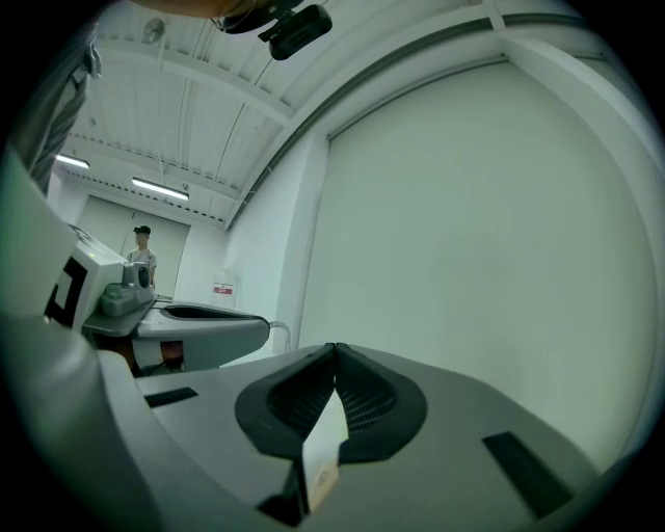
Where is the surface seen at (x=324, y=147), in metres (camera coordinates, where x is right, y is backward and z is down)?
(-0.084, -1.225, -1.068)

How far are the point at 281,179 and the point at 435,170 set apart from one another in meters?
1.403

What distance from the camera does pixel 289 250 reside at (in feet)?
2.967

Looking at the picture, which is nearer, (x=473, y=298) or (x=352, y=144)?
(x=473, y=298)

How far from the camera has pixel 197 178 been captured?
6.887 feet

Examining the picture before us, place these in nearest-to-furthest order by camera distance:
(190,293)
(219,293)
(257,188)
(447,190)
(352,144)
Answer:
(447,190) < (352,144) < (219,293) < (257,188) < (190,293)

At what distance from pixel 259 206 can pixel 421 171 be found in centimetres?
183.9

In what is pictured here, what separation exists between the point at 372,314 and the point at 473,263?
1.299 ft

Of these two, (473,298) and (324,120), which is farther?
(324,120)

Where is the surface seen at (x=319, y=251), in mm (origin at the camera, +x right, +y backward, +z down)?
(-86, -927, -76)

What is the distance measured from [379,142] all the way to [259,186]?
2.230 metres

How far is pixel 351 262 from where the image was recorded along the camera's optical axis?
73.4cm

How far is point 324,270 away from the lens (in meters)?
0.852

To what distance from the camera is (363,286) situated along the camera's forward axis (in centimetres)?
65.5

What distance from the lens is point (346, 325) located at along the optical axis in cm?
65.7

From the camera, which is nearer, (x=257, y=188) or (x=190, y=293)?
(x=257, y=188)

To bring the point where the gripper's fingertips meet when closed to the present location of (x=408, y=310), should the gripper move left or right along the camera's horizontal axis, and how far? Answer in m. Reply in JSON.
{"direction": "right", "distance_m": 0.264}

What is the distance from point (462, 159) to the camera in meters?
0.459

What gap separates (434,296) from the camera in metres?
0.452

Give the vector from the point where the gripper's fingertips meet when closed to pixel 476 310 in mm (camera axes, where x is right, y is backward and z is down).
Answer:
(422, -247, 80)

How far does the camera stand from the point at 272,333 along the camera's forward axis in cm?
78.7

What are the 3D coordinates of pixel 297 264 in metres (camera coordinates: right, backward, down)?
(-0.219, -0.928, -0.001)

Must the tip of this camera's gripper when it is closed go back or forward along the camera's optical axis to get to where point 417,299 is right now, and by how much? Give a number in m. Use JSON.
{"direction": "forward", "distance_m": 0.382}

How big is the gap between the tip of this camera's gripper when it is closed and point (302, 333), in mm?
829

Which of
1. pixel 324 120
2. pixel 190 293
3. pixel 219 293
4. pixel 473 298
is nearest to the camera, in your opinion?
pixel 473 298

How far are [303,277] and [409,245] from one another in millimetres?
628

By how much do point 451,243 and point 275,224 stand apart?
3.596 ft
